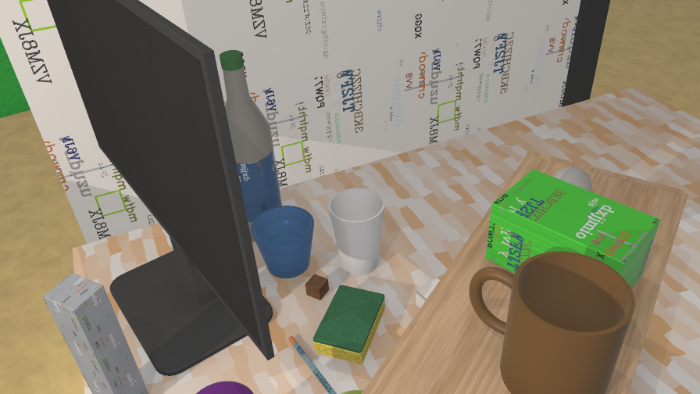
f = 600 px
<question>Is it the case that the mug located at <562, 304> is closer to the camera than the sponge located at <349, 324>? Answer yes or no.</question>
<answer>yes</answer>
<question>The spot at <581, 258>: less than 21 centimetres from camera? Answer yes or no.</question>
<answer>no</answer>
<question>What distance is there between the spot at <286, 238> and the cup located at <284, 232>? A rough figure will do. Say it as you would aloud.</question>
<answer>one centimetre</answer>
